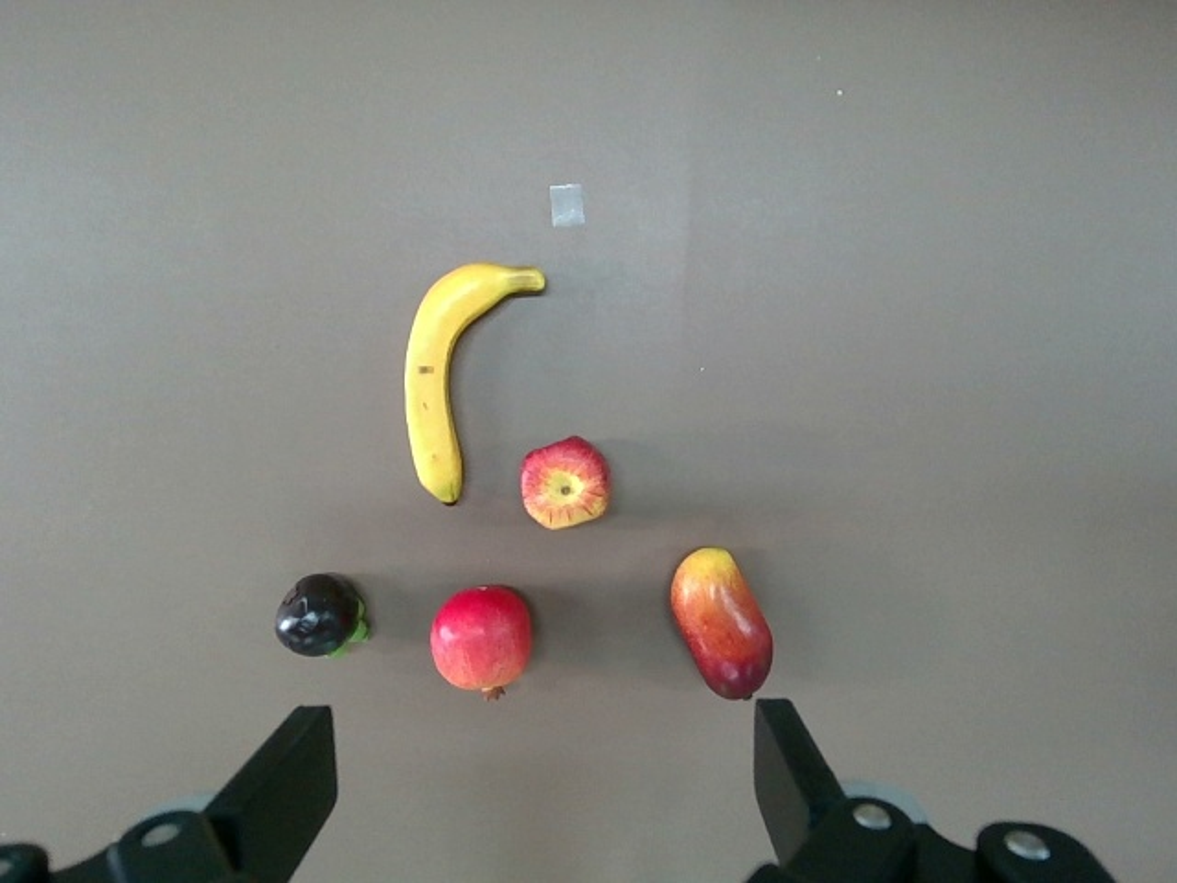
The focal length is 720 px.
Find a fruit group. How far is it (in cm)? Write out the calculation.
Position in the image: (712, 602)
Opposite edges: (686, 640), (758, 607)
Size in the image = sqrt((758 - 686)^2 + (640 - 607)^2) = 79 px
Physical size ≈ 5.9 cm
Distance = focal length * physical size / size in the image = 720 * 5.9 / 79 = 53.8 cm
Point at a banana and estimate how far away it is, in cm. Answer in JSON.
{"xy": [468, 289], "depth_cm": 51.8}
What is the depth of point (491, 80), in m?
0.523
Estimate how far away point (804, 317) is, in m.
0.543
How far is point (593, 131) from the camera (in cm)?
52.6
